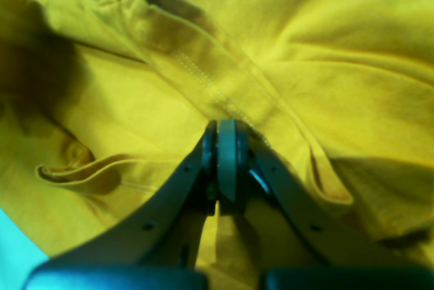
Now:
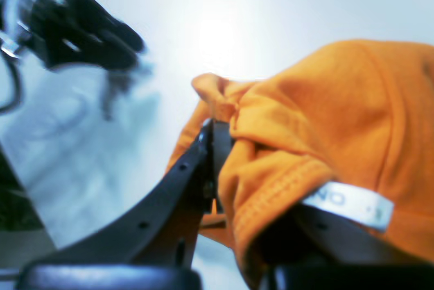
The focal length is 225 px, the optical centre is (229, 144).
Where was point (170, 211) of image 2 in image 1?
on the gripper
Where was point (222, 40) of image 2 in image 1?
out of view
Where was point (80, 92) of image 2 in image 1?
out of view
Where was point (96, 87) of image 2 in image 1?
out of view
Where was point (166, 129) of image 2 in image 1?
out of view
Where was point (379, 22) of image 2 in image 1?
out of view
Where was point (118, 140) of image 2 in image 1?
out of view
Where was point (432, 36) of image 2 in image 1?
out of view
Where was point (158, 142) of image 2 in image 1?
out of view
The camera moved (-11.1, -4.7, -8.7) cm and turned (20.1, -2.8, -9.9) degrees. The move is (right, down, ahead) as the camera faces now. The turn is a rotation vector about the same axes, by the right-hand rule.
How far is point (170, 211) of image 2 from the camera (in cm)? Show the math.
Same point in image 1: it moves with the camera, so can't triangulate
Depth by eye: about 6.2 cm
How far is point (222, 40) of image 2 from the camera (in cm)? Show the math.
Same point in image 1: out of view, so can't triangulate
Depth by eye: about 27.5 cm
